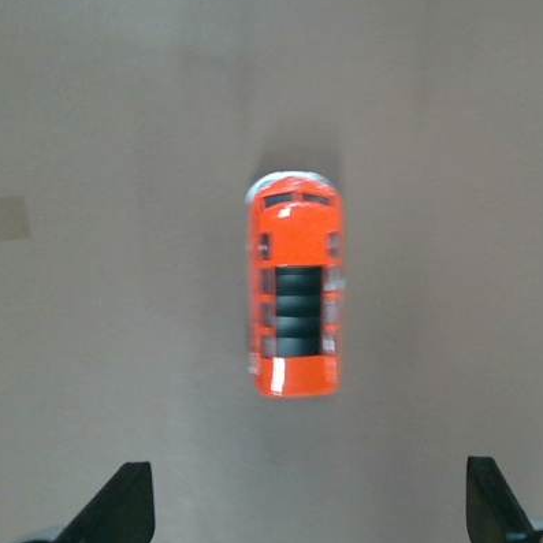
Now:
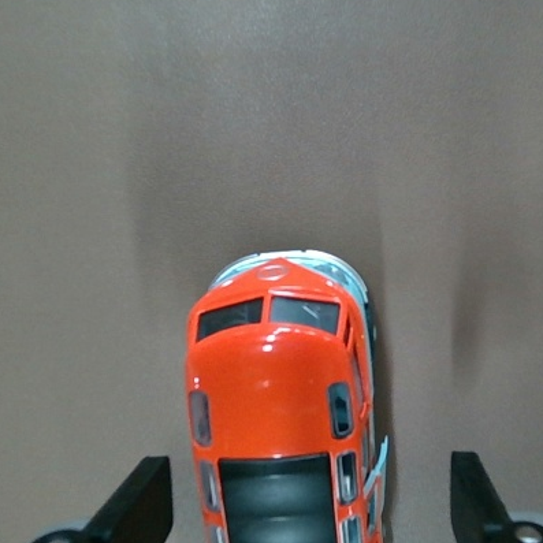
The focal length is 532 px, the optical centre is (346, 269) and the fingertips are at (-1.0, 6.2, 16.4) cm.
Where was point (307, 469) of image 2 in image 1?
[314, 272]
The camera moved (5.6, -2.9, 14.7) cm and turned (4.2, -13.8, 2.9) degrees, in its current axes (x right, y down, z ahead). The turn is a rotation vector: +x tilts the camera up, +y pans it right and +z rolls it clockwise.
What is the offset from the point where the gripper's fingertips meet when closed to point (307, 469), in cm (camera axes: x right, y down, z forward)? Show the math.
Same point in image 1: (314, 272)
Lens distortion: small
Corrected for the turn = (314, 272) rotated by (-4.2, 13.8, -2.9) degrees = (445, 310)
Parallax in y = 310 - 469 = -159 px
Pixels from centre = 310 - 269 = 41 px
Depth = (focal length * move down - pixels from centre * move ahead) / parallax = (532 * (-2.9) - 41 * 14.7) / (-159) = (-1542.8 - 602.7) / (-159) = -2145.5 / (-159) = 13.5 cm
Right of the camera = (x - centre x) * depth / focal length = (307 - 346) * 13.5 / 532 = -1.0 cm
Down from the camera = (y - centre y) * depth / focal length = (469 - 269) * 13.5 / 532 = 5.1 cm
Offset = (right, down, depth) - fingertips = (-1.0, 5.1, 13.5) - (-1.0, 6.2, 16.4) = (0.0, -1.1, -2.9) cm
Between the fingers? maybe
